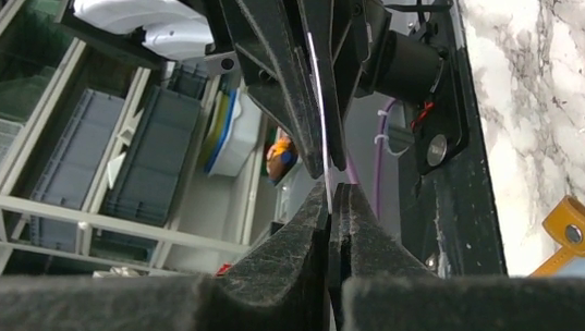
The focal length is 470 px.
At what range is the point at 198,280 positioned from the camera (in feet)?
0.116

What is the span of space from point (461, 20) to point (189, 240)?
6.131 ft

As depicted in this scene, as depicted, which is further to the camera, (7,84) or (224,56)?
(7,84)

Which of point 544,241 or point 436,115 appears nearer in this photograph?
point 544,241

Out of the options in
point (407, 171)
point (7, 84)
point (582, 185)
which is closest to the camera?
point (582, 185)

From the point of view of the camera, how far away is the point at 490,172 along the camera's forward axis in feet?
1.155

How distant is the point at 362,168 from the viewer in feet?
1.929

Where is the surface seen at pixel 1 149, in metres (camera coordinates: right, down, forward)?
(-1.176, -0.071, 2.105)

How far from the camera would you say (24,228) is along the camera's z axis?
2.156 m

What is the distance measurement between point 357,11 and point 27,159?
7.120 ft

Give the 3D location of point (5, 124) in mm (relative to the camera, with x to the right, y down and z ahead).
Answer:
(-1182, -177, 2137)

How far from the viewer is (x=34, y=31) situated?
242.3cm

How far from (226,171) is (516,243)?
7.620 feet

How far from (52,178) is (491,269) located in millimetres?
2104

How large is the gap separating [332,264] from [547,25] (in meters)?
0.323

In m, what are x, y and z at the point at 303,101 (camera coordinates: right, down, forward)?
(0.004, -0.022, 0.162)

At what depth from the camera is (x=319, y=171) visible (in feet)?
0.536

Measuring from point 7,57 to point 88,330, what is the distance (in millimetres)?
2674

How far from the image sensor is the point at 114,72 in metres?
2.375

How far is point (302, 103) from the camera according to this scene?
0.531 feet

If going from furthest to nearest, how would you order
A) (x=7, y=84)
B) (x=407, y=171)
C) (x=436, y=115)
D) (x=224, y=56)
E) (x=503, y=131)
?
(x=7, y=84) → (x=407, y=171) → (x=436, y=115) → (x=503, y=131) → (x=224, y=56)

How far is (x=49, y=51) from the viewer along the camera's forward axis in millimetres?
2417

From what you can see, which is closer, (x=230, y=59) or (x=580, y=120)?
(x=230, y=59)
